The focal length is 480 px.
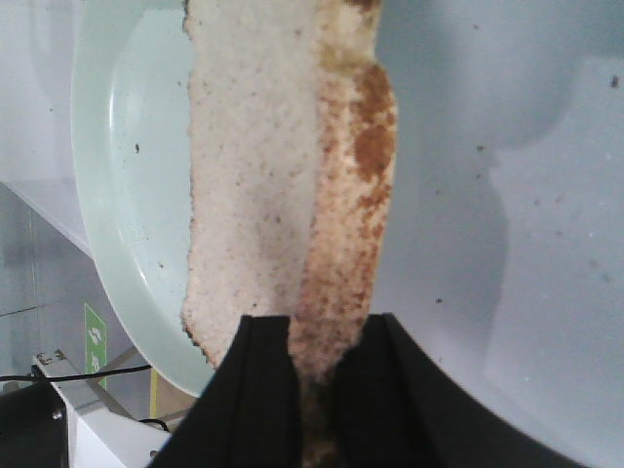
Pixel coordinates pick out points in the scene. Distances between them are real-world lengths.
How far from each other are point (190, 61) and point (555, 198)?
0.148 metres

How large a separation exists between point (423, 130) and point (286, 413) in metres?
0.085

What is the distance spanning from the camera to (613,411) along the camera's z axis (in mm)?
109

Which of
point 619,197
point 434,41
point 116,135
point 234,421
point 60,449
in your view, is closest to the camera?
point 234,421

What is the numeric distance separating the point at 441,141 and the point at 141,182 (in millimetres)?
165

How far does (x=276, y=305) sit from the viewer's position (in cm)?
12.9

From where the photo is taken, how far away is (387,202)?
8.9 cm

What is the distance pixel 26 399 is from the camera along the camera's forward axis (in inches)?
17.01

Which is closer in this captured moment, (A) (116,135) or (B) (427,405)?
(B) (427,405)

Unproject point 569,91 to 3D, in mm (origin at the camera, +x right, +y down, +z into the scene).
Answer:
(58, -29, 107)

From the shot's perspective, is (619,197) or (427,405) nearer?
(427,405)

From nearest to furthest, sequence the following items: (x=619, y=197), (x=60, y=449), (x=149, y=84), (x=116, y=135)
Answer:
(x=619, y=197) → (x=149, y=84) → (x=116, y=135) → (x=60, y=449)

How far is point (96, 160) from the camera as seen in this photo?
259 mm

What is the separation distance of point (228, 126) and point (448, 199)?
0.066 metres

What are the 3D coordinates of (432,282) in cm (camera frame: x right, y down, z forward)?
(3.5, 1.7, 13.7)

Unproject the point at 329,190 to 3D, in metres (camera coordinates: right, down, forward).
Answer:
(0.004, -0.006, 0.085)

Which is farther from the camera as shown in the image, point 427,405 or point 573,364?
point 573,364

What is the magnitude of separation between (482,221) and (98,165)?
8.25 inches

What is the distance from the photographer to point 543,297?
0.383 feet

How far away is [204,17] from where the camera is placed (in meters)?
0.145

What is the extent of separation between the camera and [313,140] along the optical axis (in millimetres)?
105

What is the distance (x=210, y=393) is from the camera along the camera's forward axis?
3.33 inches

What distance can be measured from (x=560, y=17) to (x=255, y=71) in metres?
0.071
